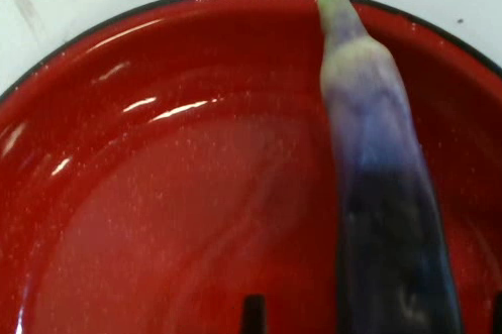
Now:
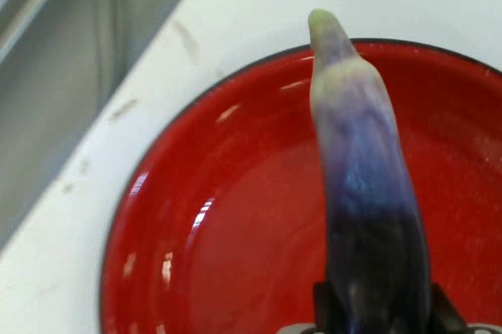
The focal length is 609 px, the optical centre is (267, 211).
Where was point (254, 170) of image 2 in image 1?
[117, 174]
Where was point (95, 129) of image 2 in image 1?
out of view
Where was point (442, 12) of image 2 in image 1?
out of view
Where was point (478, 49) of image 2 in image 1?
out of view
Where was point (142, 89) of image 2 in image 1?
out of view
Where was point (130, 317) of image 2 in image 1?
out of view
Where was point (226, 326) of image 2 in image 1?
out of view
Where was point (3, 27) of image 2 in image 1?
out of view
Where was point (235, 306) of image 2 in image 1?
out of view
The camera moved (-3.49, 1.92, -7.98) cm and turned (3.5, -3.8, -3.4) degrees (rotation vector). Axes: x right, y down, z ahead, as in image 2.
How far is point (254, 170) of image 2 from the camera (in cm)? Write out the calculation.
Same point in image 1: (117, 174)
Lens distortion: small
Without the rotation = (117, 174) rotated by (-3.5, 3.8, 3.4) degrees = (161, 204)
Parallax in x = 161 - 254 = -93 px
Pixels from centre = 161 - 267 = -106 px
Depth = (focal length * move right - pixels from centre * move ahead) / parallax = (609 * (-3.49) - (-106) * (-7.98)) / (-93) = (-2125.41 - 845.88) / (-93) = -2971.29 / (-93) = 31.9 cm
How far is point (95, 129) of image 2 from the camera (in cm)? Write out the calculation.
Same point in image 1: out of view, so can't triangulate
Depth ~ 34.7 cm
